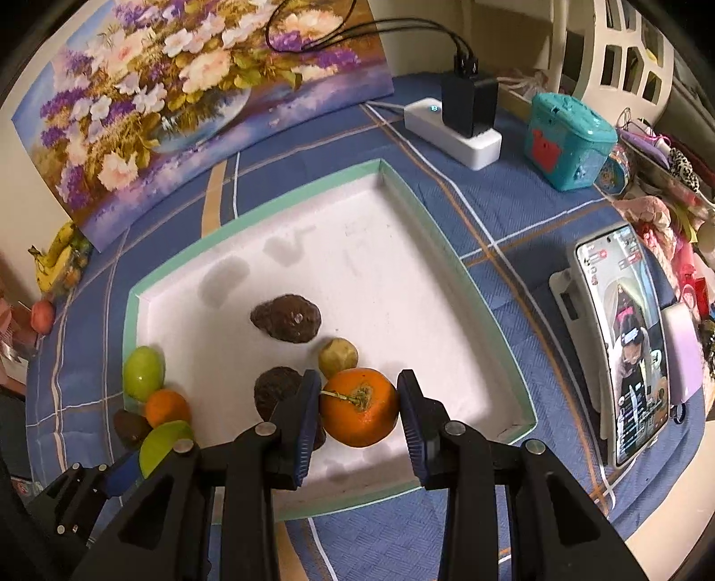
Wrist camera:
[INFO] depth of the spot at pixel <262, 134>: 13 inches
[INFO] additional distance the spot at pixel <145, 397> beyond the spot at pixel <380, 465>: 1 inch
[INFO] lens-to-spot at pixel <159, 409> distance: 6 inches
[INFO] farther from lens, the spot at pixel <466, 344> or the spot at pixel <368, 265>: The spot at pixel <368, 265>
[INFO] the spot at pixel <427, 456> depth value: 3 inches
